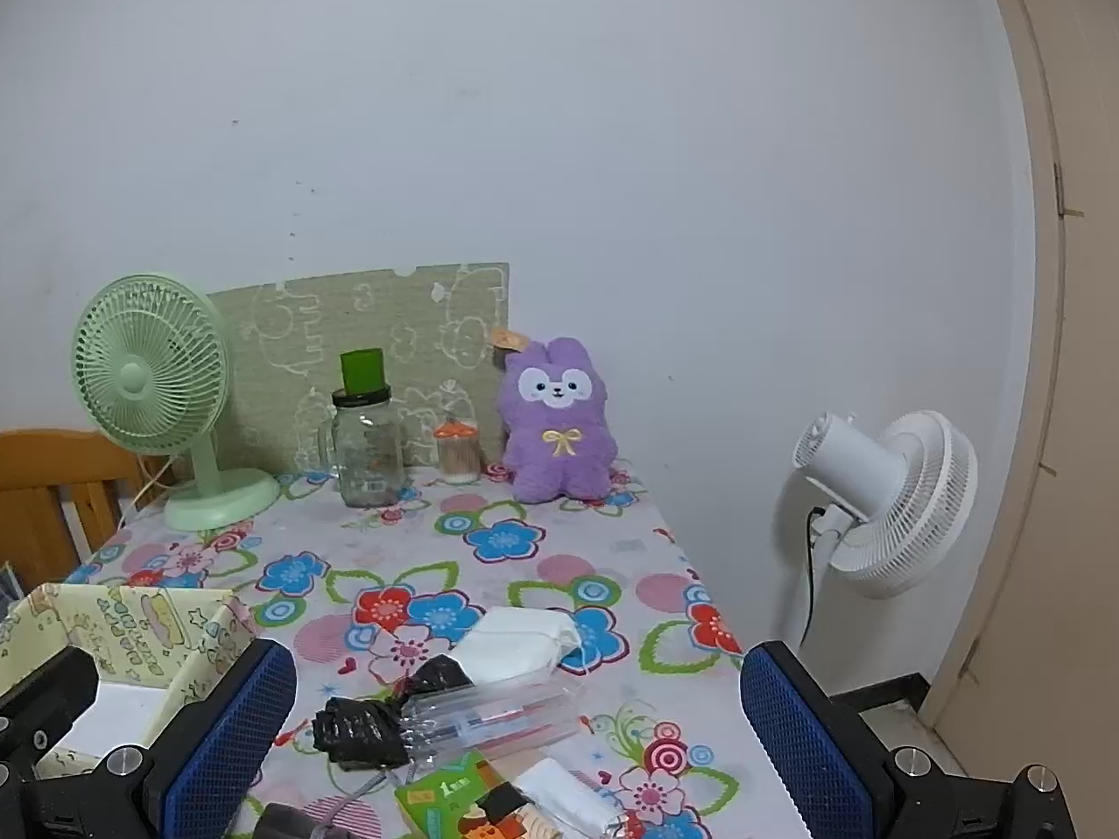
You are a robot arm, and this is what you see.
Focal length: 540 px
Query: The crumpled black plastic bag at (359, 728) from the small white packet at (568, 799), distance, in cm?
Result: approximately 13 cm
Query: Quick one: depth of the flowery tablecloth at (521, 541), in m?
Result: approximately 0.56 m
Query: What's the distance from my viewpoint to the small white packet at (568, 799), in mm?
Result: approximately 252 mm
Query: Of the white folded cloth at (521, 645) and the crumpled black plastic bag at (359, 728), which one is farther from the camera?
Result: the white folded cloth
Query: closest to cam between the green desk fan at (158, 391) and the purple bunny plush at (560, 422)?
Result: the green desk fan
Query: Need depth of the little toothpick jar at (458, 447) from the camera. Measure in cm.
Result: approximately 68 cm
